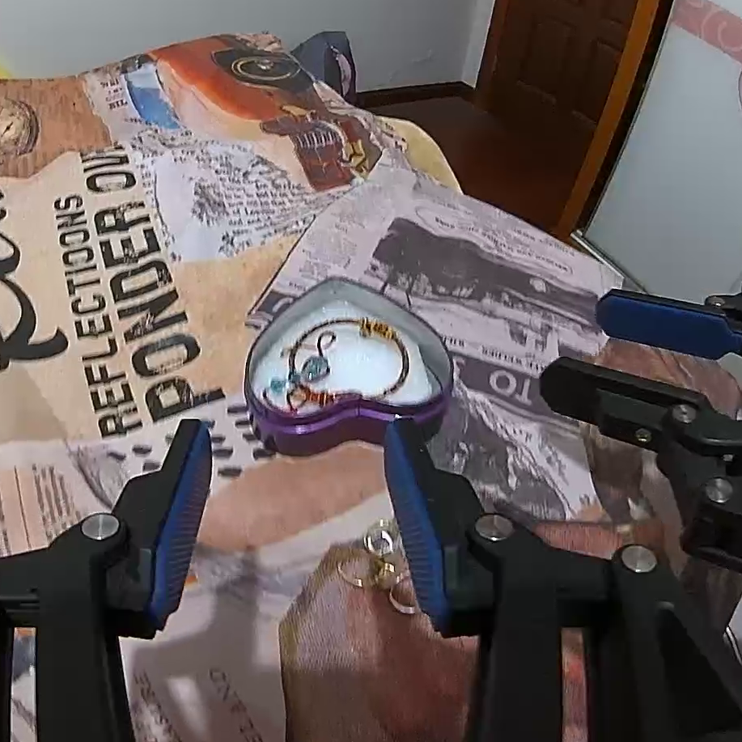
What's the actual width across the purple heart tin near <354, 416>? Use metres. 0.100 metres
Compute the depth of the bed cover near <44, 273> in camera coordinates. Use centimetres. 31.0 centimetres
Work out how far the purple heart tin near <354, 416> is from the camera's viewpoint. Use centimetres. 22.2 centimetres
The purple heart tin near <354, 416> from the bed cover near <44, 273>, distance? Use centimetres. 23.0 centimetres
